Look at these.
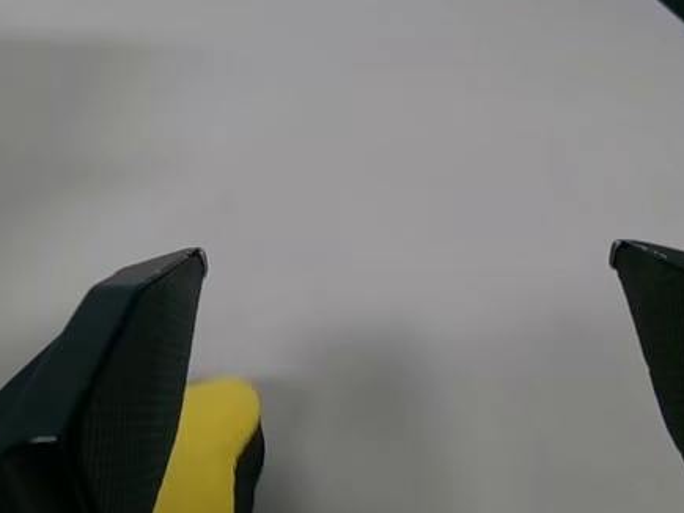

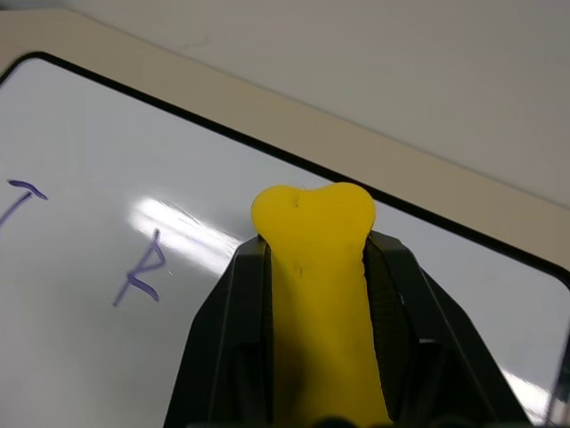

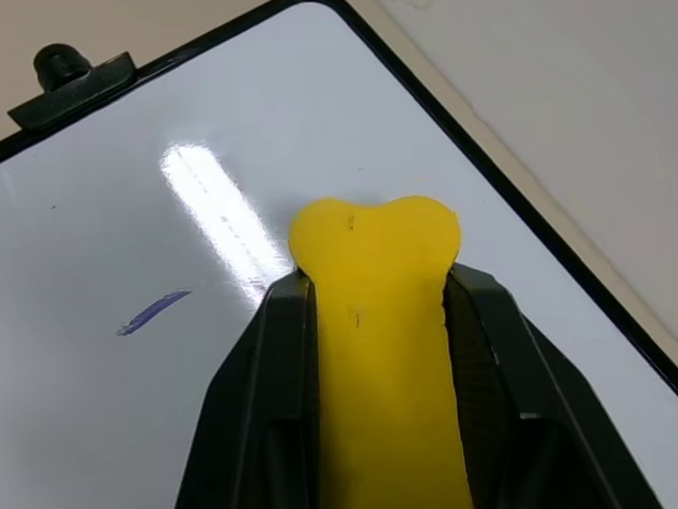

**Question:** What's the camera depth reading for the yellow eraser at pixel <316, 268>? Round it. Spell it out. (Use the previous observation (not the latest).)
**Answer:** Four inches.

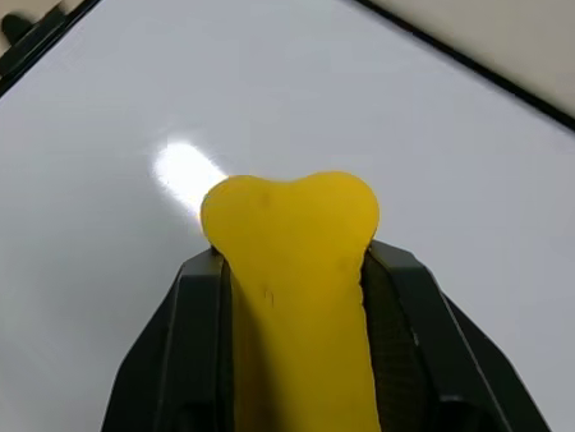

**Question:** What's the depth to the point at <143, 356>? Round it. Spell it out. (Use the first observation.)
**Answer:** Three inches.

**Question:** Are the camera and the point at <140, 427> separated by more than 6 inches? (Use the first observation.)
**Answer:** No.

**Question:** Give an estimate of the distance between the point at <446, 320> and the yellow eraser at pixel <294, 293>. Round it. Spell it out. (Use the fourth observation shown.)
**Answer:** One inch.

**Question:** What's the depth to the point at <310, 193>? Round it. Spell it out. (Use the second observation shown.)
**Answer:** Four inches.

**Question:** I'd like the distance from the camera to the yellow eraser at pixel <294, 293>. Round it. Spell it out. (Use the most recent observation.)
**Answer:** Four inches.

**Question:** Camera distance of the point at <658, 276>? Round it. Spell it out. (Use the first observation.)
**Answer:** Four inches.

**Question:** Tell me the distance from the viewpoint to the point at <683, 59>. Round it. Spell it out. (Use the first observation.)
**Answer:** Twelve inches.

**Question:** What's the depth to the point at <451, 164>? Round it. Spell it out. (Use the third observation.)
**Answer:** Five inches.

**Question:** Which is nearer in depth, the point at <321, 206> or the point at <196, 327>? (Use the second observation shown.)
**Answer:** The point at <196, 327>.

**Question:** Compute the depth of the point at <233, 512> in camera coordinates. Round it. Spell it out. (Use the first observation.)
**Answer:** Four inches.

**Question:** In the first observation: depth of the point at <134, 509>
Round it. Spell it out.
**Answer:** Three inches.

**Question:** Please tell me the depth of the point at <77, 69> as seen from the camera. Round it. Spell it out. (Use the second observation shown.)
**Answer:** Eight inches.

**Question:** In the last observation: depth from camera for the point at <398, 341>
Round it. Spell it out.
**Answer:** Three inches.

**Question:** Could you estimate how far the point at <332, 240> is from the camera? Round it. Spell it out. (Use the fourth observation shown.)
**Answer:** Four inches.

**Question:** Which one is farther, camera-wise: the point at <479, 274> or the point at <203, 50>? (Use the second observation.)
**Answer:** The point at <203, 50>.

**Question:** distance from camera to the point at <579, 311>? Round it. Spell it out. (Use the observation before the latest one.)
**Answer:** Four inches.

